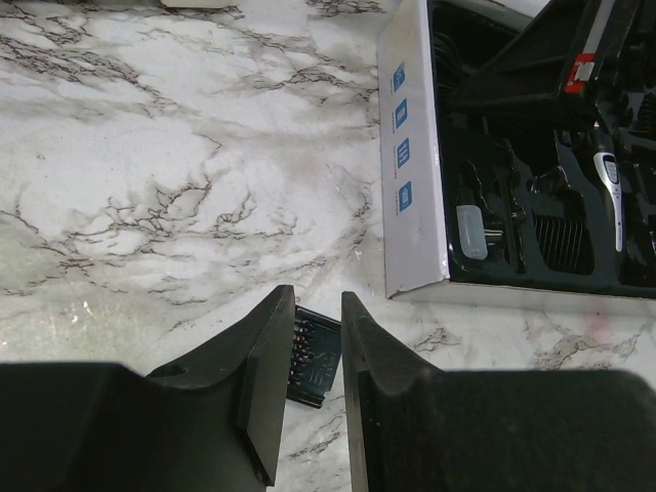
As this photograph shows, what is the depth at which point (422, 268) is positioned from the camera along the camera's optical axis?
0.219 m

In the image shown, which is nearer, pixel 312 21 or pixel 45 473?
pixel 45 473

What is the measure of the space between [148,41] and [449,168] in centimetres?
20.1

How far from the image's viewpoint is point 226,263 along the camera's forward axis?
0.749ft

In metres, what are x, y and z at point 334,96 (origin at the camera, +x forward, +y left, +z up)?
(0.287, -0.003, 0.111)

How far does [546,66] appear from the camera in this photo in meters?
0.224

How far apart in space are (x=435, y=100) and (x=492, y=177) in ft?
0.196

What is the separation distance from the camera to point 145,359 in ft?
0.660

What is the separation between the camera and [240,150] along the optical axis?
250 mm

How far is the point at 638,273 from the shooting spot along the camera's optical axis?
290 mm

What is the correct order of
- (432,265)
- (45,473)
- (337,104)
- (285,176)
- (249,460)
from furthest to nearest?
(337,104) > (285,176) > (432,265) > (249,460) > (45,473)

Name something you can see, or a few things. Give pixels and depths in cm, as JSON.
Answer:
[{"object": "counter", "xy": [154, 185], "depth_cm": 22.5}, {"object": "white box", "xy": [415, 205], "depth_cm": 23.4}, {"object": "slim clipper", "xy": [612, 190], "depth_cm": 29.4}]

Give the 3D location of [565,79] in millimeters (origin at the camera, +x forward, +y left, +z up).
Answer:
(201, -118, 87)

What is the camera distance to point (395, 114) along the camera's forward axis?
0.274m

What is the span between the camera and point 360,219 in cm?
26.8

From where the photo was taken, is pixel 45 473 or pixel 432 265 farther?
pixel 432 265

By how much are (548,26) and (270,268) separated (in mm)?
214

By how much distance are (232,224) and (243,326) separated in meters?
0.141
